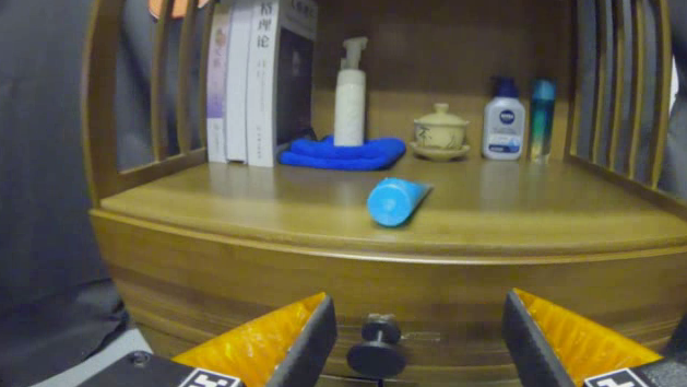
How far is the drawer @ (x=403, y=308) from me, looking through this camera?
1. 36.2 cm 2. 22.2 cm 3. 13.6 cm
2
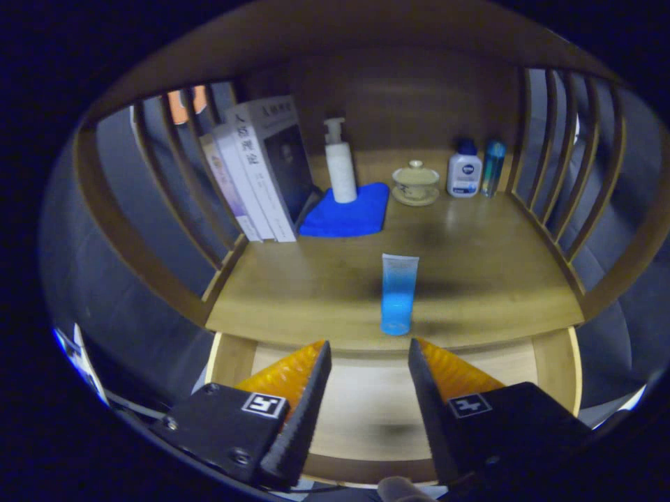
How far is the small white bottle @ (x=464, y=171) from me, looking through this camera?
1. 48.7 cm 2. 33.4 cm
2
